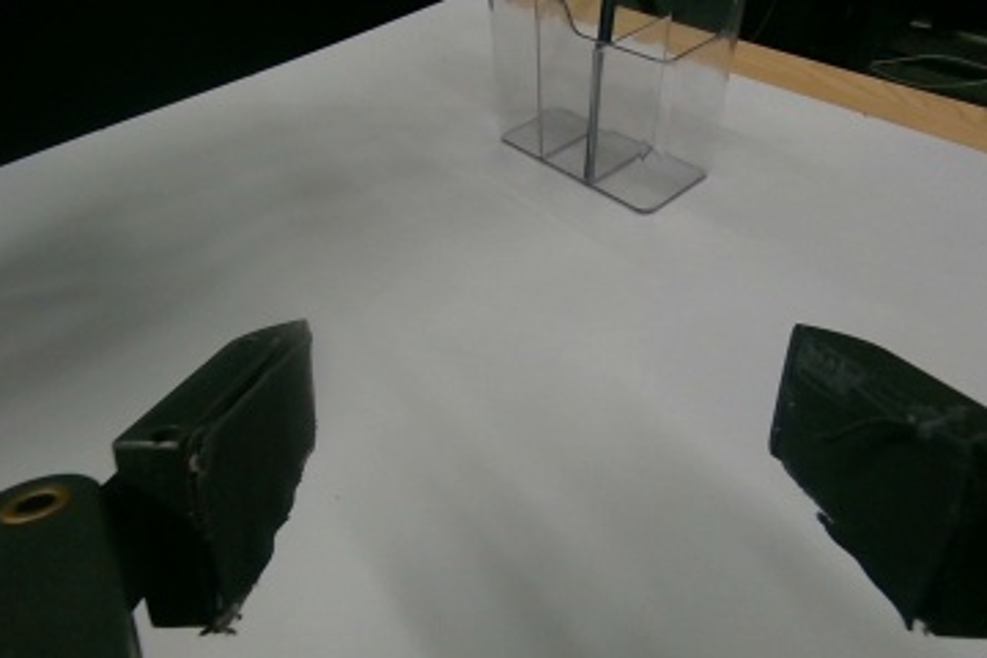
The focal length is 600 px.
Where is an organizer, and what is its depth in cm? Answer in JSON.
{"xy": [607, 97], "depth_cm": 30.2}
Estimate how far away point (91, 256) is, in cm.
35.1
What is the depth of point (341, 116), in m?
0.439
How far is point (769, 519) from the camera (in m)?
0.207
